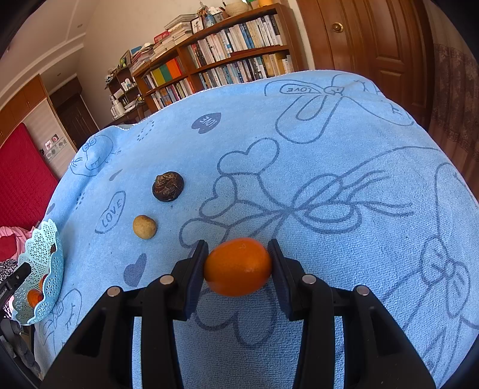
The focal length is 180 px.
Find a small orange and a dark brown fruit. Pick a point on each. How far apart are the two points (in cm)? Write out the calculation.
Small orange: pixel (238, 266), depth: about 9.4 cm
Dark brown fruit: pixel (168, 186), depth: about 20.2 cm
Offset across the image: about 9.4 cm
Depth offset = 20.2 - 9.4 = 10.8 cm
Distance = sqrt(offset across the image^2 + depth offset^2) = sqrt(9.4^2 + 10.8^2) = 14.3 cm
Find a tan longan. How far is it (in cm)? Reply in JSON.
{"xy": [144, 226], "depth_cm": 16.9}
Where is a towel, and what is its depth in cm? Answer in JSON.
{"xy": [329, 168], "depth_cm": 16.6}
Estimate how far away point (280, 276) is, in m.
0.09
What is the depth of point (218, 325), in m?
0.10
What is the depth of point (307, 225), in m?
0.14
